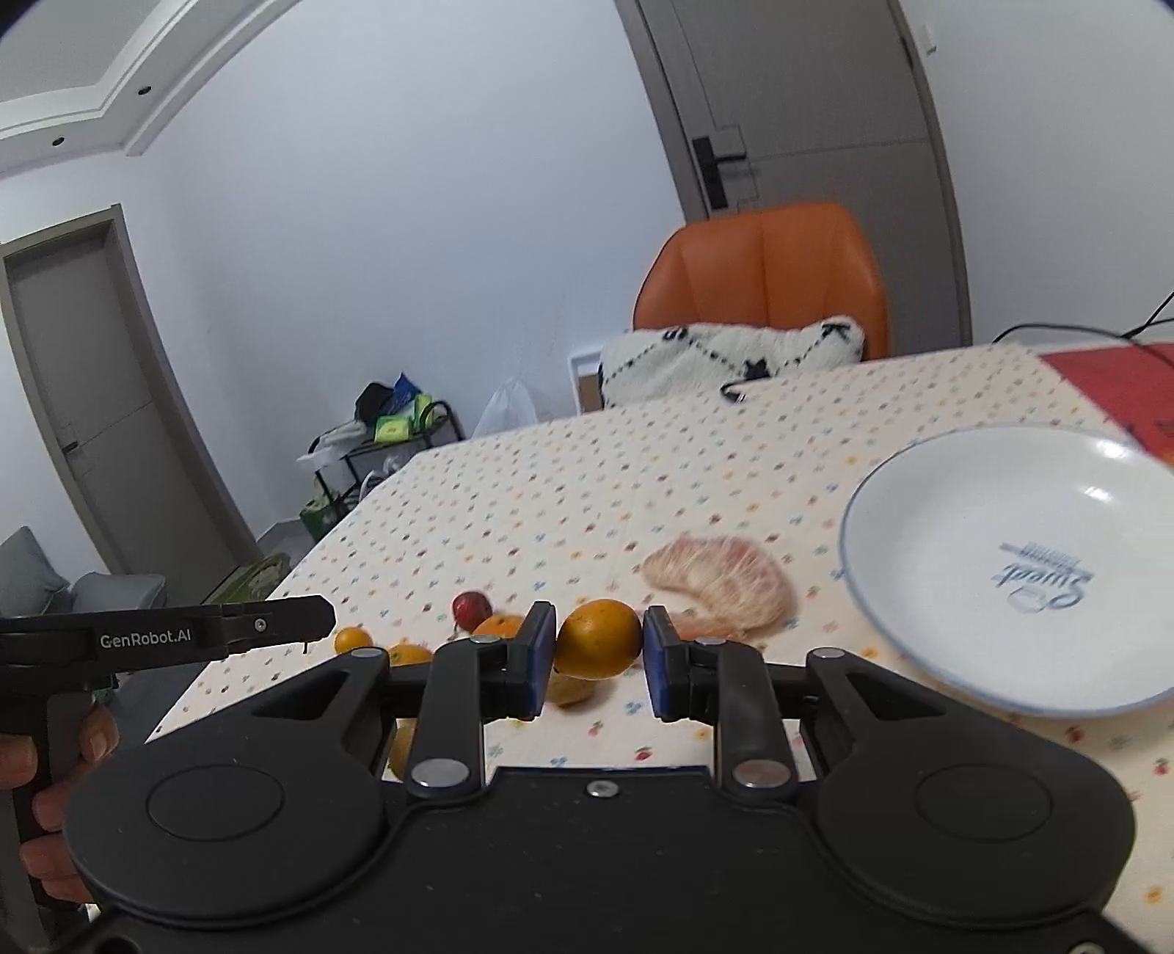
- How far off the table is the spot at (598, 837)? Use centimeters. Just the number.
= 14.0
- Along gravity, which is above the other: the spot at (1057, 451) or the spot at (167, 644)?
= spot at (167, 644)
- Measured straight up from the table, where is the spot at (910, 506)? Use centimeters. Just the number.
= 2.3
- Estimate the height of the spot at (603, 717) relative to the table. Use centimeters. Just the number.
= 0.0
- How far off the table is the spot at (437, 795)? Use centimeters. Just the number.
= 14.4
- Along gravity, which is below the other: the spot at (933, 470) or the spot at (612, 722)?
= spot at (612, 722)
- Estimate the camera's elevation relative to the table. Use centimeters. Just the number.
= 19.1
